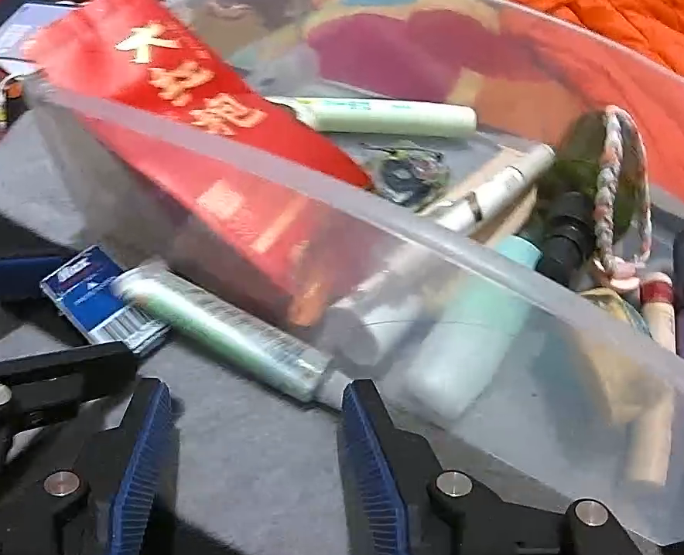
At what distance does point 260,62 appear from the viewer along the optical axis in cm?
22.4

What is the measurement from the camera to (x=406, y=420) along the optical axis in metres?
0.14

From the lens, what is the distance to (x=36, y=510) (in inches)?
2.35

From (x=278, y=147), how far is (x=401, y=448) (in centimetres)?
10.2

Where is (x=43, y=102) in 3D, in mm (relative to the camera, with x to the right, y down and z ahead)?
(-89, -55, 119)

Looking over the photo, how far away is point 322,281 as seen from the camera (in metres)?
0.11

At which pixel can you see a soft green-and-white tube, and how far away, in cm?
(221, 335), 14.0 cm

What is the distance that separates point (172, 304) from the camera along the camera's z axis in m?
0.14

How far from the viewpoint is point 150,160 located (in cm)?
11.7

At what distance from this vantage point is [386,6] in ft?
0.68

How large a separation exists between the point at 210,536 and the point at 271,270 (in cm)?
7.5

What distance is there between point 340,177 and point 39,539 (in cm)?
13.5

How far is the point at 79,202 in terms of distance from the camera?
0.533ft

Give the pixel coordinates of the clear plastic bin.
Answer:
(644, 350)

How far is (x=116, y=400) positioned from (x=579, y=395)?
0.13m

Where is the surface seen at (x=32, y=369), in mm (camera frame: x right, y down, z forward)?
(-77, 24, 101)

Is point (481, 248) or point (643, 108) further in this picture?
point (643, 108)

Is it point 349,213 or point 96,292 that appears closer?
point 349,213

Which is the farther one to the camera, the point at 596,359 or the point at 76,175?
the point at 76,175
